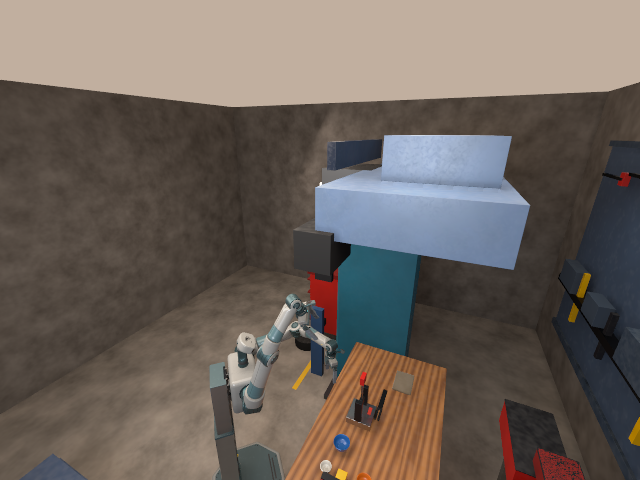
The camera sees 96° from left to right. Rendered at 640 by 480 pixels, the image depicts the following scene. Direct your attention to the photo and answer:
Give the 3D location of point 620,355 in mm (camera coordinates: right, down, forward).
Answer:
(1938, 745, 1878)

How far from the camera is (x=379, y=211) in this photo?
1.50 meters

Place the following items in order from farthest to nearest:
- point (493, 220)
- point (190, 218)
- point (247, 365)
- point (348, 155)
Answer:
point (190, 218) → point (348, 155) → point (247, 365) → point (493, 220)

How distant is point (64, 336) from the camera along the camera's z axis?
11.651 ft

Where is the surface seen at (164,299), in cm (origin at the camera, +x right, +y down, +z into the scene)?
(-255.0, 97.6, 477.6)

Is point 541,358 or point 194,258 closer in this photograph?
point 541,358

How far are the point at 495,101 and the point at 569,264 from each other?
90.07 inches

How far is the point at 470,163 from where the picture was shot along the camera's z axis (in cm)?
161.0

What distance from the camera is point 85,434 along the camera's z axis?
290.8 centimetres

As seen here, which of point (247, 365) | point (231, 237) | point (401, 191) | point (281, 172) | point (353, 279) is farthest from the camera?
point (231, 237)

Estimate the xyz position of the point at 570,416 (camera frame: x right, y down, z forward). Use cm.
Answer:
(262.0, 184.6, 304.7)

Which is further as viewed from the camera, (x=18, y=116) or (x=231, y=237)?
(x=231, y=237)

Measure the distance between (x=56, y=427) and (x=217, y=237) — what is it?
3.41 m

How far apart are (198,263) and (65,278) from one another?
6.645ft

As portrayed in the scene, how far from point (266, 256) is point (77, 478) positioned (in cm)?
453.8

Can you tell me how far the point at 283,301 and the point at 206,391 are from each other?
2057 mm

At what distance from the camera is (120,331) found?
418.1 centimetres

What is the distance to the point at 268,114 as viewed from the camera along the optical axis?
5269 millimetres

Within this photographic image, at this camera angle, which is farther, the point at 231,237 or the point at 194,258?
the point at 231,237

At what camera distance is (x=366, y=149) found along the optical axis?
2486 millimetres

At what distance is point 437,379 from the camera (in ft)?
8.20

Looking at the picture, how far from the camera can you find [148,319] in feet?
14.97

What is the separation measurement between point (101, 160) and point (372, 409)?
411.8 cm
